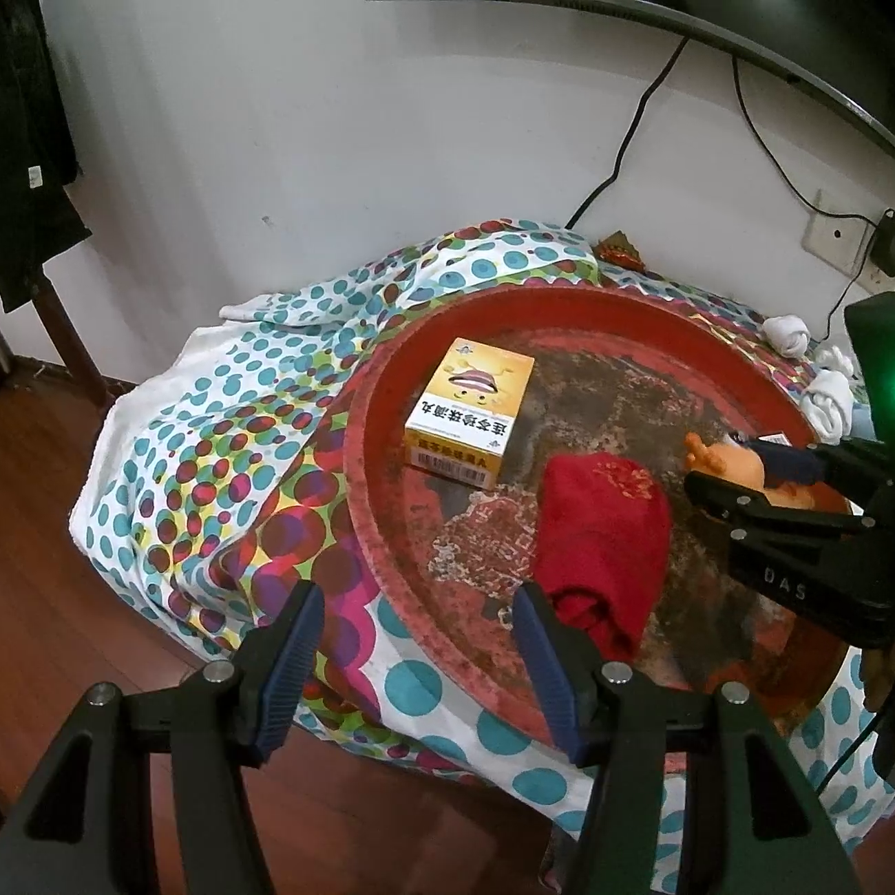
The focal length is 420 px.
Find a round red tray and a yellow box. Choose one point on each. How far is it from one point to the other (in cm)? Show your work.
Round red tray: pixel (624, 377), depth ≈ 27.7 cm
Yellow box: pixel (460, 424), depth ≈ 20.5 cm
Gap across the image ≈ 13.9 cm
Depth gap = 27.7 - 20.5 = 7.2 cm
Total distance = √(gap across the image² + depth gap²) = √(13.9² + 7.2²) = 15.7 cm
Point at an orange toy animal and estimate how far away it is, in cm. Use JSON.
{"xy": [728, 461], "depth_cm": 17.0}
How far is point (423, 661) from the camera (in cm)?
16.3
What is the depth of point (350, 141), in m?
0.408
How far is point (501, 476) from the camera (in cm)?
22.3
